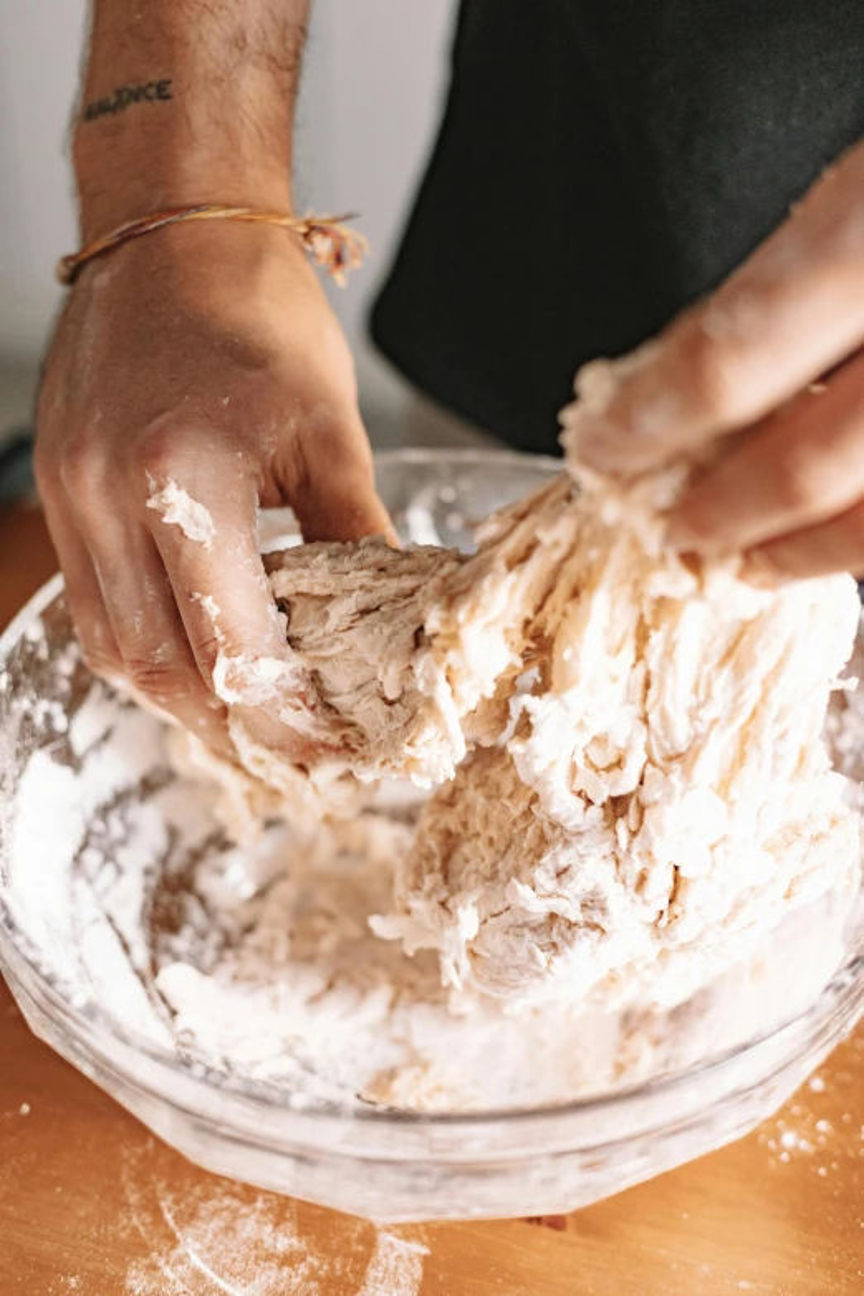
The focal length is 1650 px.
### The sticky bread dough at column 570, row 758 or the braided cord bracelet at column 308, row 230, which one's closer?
The sticky bread dough.

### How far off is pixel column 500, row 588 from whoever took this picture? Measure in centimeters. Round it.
41 cm.

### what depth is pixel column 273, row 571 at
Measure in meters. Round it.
0.47 m.

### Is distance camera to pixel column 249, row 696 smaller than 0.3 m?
Nope.

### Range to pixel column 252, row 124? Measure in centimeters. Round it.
52 cm.

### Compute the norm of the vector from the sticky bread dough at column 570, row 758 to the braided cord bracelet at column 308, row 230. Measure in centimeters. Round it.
19 cm.

